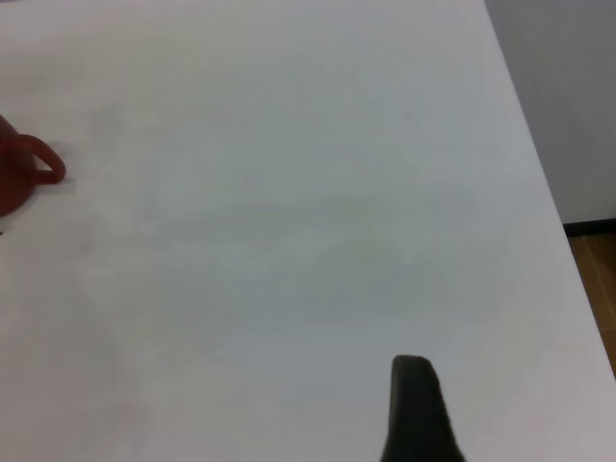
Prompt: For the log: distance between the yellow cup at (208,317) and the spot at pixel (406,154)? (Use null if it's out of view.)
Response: null

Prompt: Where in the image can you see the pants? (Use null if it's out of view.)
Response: null

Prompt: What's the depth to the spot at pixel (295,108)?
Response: roughly 62.6 centimeters

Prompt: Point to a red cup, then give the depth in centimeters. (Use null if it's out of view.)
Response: (25,173), 55.1 centimeters

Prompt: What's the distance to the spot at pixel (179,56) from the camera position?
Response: roughly 66.4 centimeters

